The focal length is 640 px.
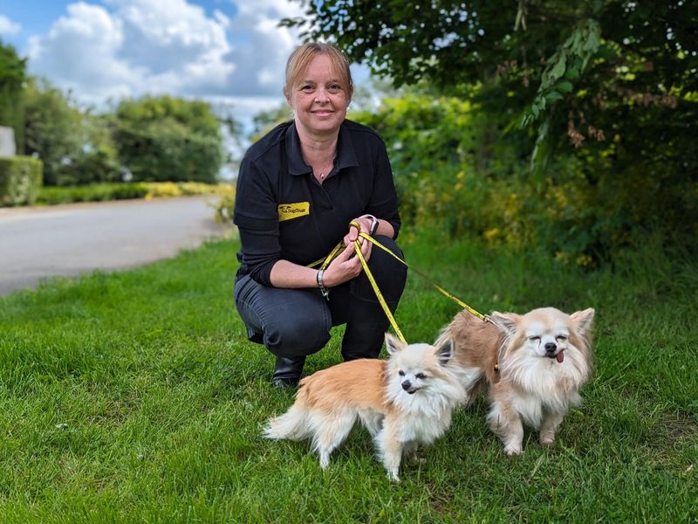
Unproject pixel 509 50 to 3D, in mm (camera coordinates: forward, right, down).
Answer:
(4816, 1220, -1603)

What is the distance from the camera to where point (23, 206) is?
19469 mm

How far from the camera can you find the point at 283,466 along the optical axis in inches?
104

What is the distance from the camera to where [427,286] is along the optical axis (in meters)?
5.90

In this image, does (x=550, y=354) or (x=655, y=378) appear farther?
(x=655, y=378)

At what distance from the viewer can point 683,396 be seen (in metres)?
3.26

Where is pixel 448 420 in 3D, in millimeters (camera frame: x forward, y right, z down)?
(2531, 398, 630)

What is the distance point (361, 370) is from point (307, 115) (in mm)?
1277

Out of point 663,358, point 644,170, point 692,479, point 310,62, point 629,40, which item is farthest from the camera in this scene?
point 644,170

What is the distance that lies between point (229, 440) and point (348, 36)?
3.37 m

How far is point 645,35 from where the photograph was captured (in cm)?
438

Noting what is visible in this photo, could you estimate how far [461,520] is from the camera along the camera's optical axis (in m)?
2.30

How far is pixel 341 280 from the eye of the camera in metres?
3.14

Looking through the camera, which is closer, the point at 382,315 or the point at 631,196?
the point at 382,315

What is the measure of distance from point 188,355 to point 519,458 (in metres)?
2.19

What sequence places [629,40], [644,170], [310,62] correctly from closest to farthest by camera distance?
[310,62], [629,40], [644,170]

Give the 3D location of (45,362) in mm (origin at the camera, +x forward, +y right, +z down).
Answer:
(3713, -1771, 589)

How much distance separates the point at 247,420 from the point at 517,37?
3.23 m

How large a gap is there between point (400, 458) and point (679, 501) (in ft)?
3.42

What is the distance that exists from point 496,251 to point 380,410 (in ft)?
15.4

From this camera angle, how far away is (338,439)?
2.58 metres

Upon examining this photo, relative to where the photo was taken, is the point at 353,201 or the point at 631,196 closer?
the point at 353,201

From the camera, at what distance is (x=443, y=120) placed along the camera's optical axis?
10141mm
